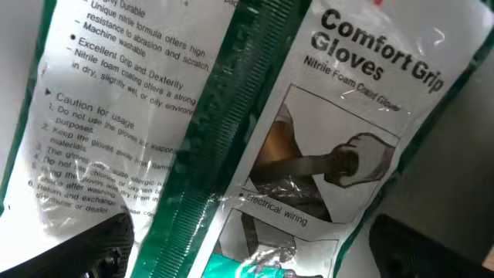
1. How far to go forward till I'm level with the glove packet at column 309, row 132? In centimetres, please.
1.7 centimetres along the approach axis.
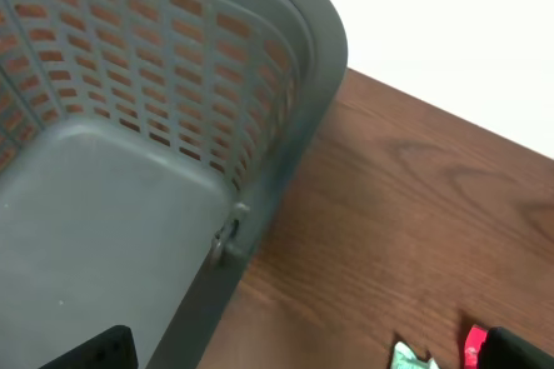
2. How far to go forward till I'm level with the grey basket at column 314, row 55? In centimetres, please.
16.8 centimetres along the approach axis.
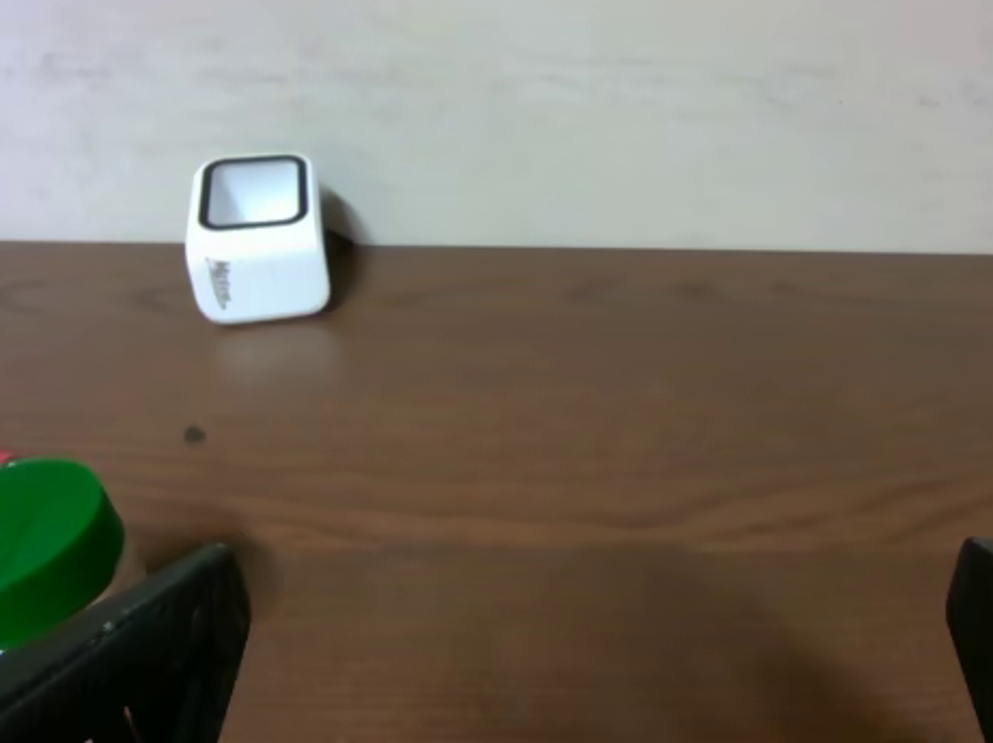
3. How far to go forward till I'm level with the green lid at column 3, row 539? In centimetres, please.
9.2 centimetres along the approach axis.
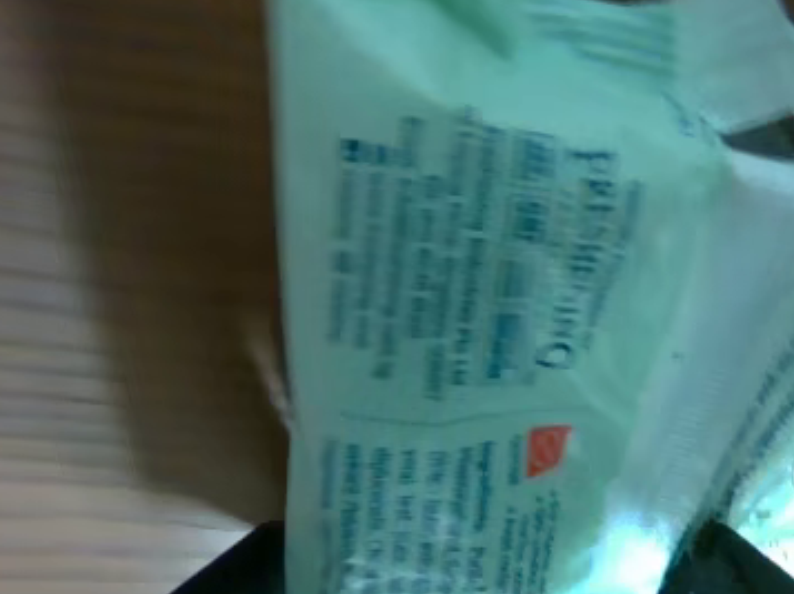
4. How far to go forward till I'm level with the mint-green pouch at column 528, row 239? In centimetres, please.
0.6 centimetres along the approach axis.
